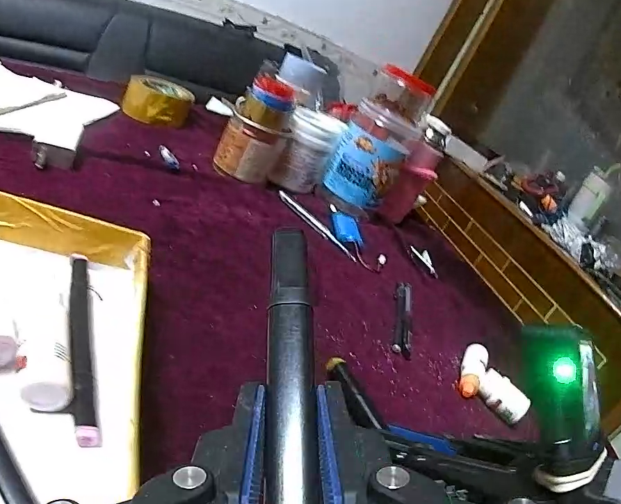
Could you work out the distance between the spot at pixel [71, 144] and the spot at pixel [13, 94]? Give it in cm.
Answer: Approximately 20.0 cm.
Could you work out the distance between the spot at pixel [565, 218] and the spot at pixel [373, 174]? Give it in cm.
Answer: Approximately 80.1 cm.
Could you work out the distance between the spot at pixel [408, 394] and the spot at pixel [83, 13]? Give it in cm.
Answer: Approximately 151.7 cm.
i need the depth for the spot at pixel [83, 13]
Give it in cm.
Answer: 116.1 cm or so.
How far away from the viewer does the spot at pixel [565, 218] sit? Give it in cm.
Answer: 107.2 cm from the camera.
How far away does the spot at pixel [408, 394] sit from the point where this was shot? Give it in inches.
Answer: About 13.8 in from the camera.
